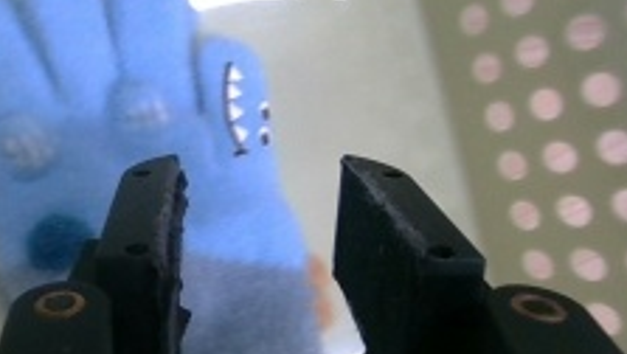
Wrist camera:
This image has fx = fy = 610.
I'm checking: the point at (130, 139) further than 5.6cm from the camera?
Yes.
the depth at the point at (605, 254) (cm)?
Its depth is about 17.7cm.
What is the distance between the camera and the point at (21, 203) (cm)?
It's 12.3cm away.
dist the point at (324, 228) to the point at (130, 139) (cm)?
Best guess: 7.1cm.
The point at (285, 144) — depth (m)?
Roughly 0.183m from the viewpoint.
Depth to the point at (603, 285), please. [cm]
17.9cm, roughly.
